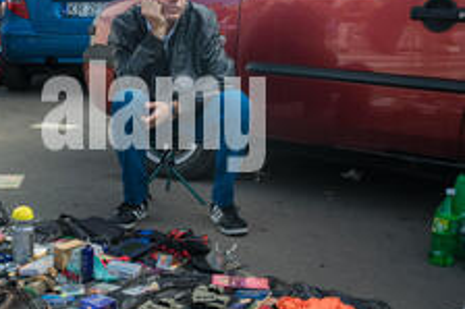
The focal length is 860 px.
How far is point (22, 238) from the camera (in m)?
4.21
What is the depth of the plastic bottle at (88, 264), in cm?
398.0
